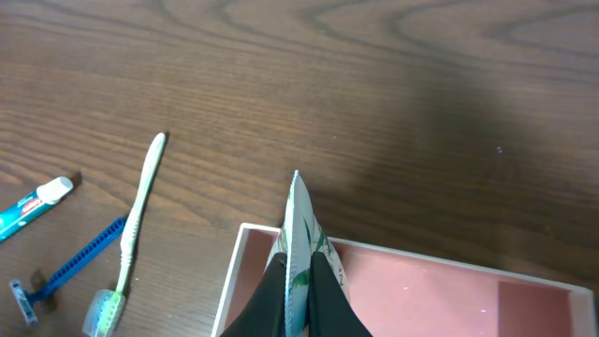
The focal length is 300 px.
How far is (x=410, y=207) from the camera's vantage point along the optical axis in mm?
266

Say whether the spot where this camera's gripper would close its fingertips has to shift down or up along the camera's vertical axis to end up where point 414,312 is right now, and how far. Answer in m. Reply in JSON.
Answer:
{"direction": "down", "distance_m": 0.081}

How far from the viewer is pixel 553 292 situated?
0.575 ft

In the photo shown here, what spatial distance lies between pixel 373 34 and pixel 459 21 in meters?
0.089

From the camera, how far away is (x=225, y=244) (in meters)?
0.278

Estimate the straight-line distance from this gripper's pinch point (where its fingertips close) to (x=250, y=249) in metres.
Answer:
0.098

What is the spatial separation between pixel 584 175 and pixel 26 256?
0.520 meters

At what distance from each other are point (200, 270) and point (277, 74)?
0.210 metres

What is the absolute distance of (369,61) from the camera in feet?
1.038

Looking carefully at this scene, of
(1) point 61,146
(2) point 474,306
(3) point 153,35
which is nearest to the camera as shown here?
(2) point 474,306

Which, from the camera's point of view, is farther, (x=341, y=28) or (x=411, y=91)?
(x=341, y=28)

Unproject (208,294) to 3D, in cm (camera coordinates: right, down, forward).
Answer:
(-7.8, 11.2, 26.6)

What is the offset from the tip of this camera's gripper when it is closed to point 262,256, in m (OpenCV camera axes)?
(-0.022, 0.022, 0.100)

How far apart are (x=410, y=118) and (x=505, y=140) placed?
0.280 ft

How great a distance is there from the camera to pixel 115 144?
326 mm

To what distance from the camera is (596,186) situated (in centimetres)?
25.1

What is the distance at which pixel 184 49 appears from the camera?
0.353 metres

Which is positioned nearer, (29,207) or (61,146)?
(29,207)

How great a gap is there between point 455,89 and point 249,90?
20.7 centimetres

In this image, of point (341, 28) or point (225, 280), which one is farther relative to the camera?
point (341, 28)

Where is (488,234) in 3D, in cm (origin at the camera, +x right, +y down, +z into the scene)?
(16.0, 5.6, 25.1)

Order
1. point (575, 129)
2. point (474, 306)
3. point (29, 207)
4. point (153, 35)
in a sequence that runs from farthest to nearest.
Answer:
point (153, 35) → point (29, 207) → point (575, 129) → point (474, 306)

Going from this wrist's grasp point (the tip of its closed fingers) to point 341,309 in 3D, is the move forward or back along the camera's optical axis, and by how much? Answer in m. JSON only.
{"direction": "back", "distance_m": 0.031}

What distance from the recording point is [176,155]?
31.2cm

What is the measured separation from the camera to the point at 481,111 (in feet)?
0.932

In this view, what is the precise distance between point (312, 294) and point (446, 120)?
0.264 meters

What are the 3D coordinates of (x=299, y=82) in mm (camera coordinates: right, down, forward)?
(3, -89, 319)
